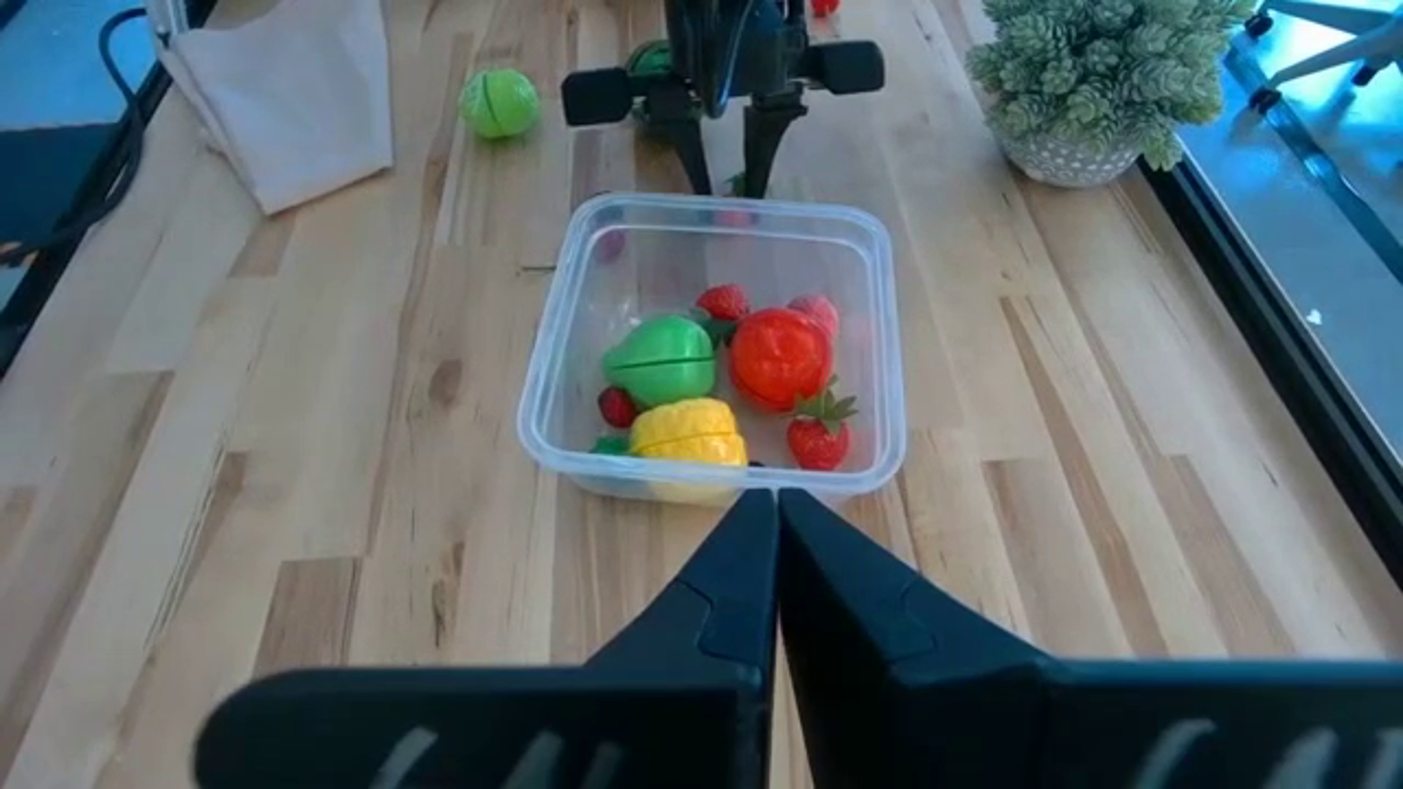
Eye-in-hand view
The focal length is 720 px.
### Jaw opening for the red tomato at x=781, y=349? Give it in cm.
About 5.5 cm

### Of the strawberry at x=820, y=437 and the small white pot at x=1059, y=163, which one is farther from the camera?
The small white pot

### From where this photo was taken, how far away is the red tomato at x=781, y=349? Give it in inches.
About 14.4 in

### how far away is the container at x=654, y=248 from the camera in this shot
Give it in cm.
About 40.6 cm

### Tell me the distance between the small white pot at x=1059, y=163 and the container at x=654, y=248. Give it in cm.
About 27.7 cm

